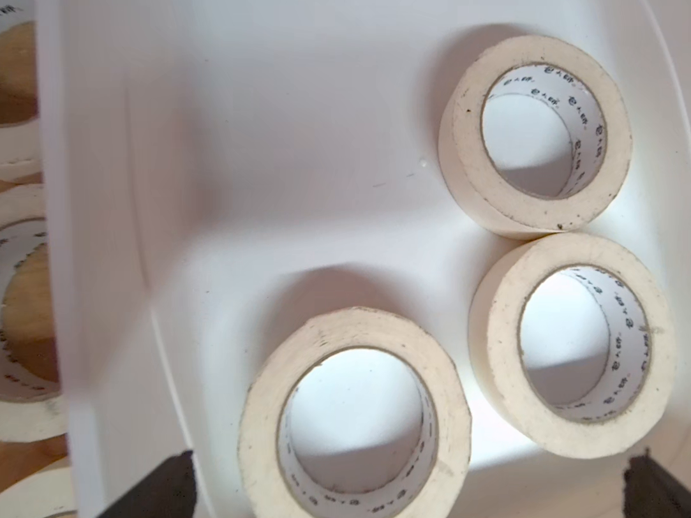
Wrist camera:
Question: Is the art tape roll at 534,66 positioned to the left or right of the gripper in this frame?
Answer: right

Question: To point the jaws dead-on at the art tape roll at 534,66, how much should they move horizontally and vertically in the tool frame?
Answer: right 0.08 m and up 0.06 m

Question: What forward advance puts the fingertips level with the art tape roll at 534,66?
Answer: 0.21 m

